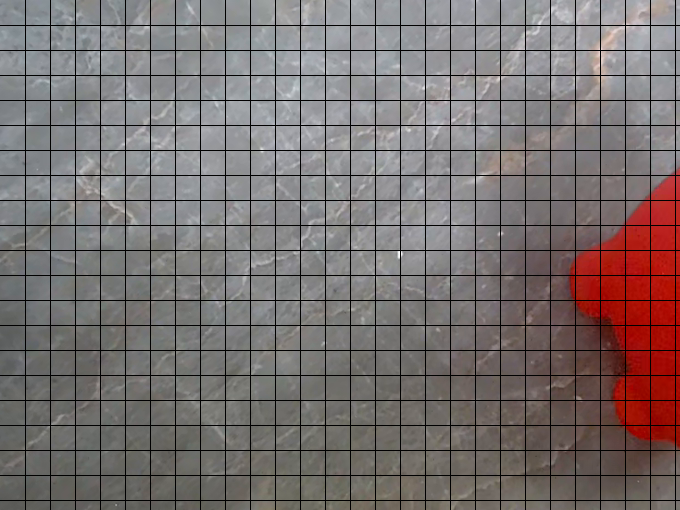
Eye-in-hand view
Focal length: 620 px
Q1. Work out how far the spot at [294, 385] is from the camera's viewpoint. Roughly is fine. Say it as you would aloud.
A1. seven inches

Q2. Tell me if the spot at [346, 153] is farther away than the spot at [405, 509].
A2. yes

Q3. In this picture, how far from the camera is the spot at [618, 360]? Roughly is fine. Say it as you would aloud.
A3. ten inches

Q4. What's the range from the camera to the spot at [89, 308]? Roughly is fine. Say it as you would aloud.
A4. seven inches

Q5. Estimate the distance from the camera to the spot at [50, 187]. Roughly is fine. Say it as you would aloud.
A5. seven inches

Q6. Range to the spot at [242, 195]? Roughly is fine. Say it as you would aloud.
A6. eight inches

